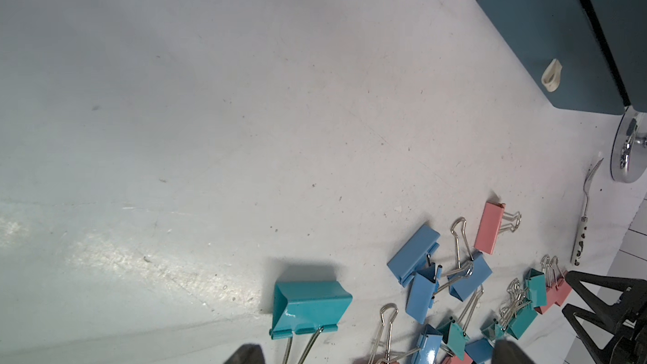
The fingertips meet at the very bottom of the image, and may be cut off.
(1) Tell me how much farther the gripper must advance to line up with the blue clip seen at (422, 244). A rough figure will do. Tell me briefly.
Solution: Roughly 158mm.
(2) Sideways distance, fingertips to the blue clip seen at (422, 244)? A rough figure will do. Tell me briefly.
Solution: 48mm right or so.
